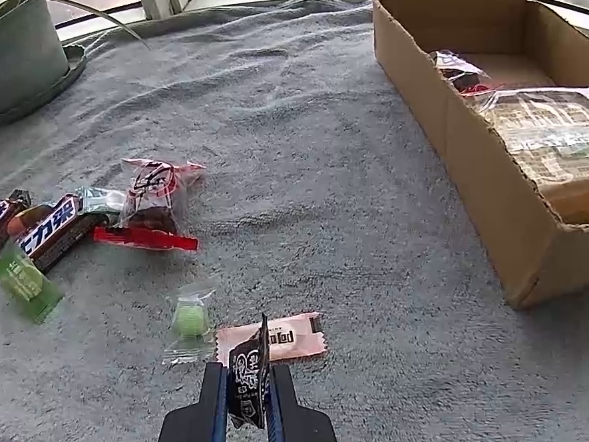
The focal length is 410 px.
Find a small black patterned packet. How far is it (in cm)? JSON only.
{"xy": [251, 378], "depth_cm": 11.1}
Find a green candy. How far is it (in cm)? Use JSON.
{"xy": [190, 321], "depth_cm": 19.1}
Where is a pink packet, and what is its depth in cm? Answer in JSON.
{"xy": [293, 341], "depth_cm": 18.2}
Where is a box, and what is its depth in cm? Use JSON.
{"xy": [452, 118], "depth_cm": 18.5}
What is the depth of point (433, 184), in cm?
22.1
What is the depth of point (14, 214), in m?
0.266
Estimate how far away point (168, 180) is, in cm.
22.0
